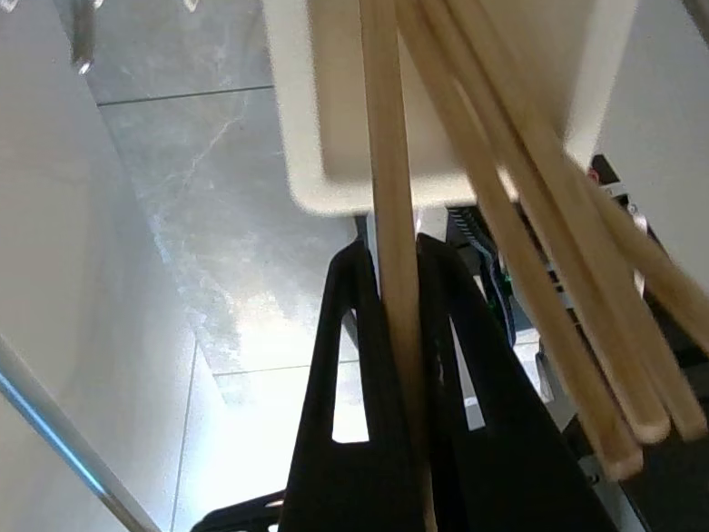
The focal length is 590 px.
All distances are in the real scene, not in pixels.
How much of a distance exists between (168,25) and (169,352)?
1.427 feet

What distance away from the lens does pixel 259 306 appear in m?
1.05

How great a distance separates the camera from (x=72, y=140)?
0.63m

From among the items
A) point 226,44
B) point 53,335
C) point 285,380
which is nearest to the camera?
point 53,335

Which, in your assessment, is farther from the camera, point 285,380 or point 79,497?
point 285,380

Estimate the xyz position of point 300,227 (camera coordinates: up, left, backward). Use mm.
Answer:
(61, 86, -936)

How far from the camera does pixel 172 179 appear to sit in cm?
85.8

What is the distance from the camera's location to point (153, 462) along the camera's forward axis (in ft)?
2.36

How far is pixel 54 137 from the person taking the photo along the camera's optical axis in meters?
0.59

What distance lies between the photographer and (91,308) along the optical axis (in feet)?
2.00

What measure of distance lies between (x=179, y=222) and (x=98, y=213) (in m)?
0.25

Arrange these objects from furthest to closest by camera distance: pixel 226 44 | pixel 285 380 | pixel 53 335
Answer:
pixel 285 380 → pixel 226 44 → pixel 53 335

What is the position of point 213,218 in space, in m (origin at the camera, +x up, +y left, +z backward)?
(0.073, 0.217, -0.910)

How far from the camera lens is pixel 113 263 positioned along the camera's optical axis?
68.9cm

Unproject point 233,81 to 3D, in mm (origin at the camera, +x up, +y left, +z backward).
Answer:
(234, 153, -754)

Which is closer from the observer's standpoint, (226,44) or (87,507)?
(87,507)

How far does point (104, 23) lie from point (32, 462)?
49.7 centimetres

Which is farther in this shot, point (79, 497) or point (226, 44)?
point (226, 44)

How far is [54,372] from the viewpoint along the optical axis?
51.6 centimetres

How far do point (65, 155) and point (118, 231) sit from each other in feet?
0.43

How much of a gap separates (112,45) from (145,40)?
1.63 inches

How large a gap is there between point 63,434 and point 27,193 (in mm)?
215

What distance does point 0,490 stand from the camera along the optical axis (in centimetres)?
41.8
